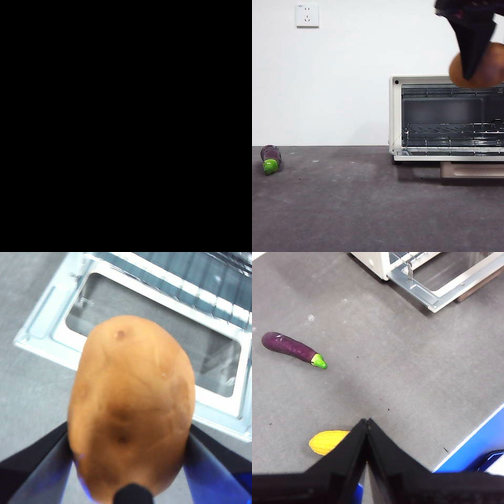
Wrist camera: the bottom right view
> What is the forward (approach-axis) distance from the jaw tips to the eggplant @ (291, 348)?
around 38.7 cm
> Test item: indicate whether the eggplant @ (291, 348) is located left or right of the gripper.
left
